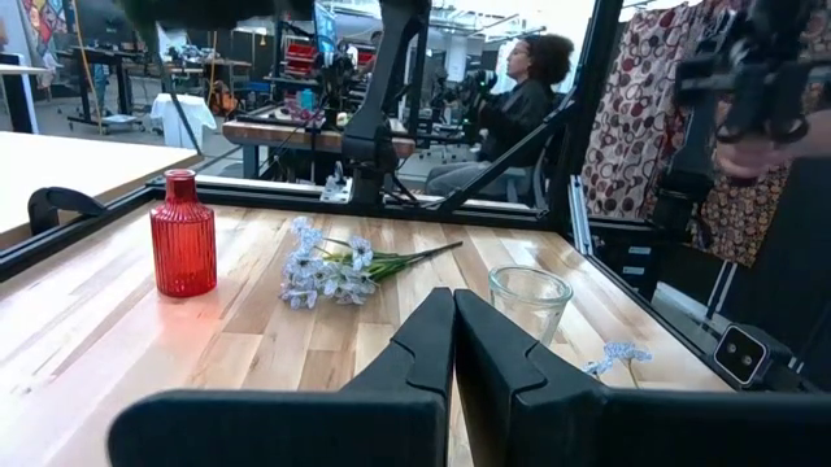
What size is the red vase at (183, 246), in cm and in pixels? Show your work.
Actual size ≈ 13.2 cm
Edge pixels: (178, 171), (187, 296)
Size in the image = √((187 − 178)² + (296 − 171)²) = 125 px
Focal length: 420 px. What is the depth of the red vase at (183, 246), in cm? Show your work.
Depth = focal length × actual size ÷ size in the image = 420 × 13.2 ÷ 125 = 44.4 cm
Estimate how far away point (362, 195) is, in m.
0.752
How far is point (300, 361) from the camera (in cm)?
37.1
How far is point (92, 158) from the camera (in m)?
0.917
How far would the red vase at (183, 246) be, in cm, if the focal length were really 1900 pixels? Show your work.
Depth = focal length × actual size ÷ size in the image = 1900 × 13.2 ÷ 125 = 200.6 cm
